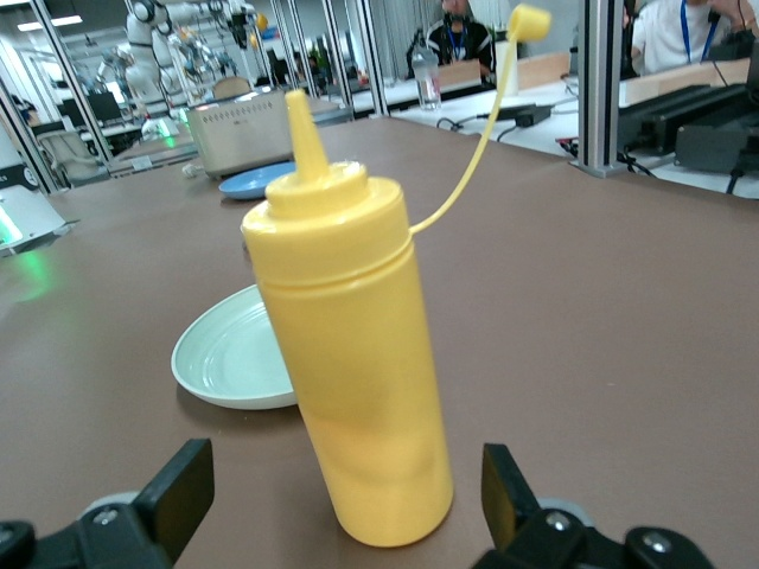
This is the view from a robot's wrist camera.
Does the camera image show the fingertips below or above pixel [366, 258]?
below
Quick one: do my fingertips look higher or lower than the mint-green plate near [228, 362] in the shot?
lower
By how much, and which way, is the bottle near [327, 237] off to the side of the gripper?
left 0.006 meters
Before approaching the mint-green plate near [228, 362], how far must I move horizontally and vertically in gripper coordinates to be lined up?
left 0.114 meters and down 0.027 meters
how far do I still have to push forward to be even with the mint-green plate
about 0.213 meters
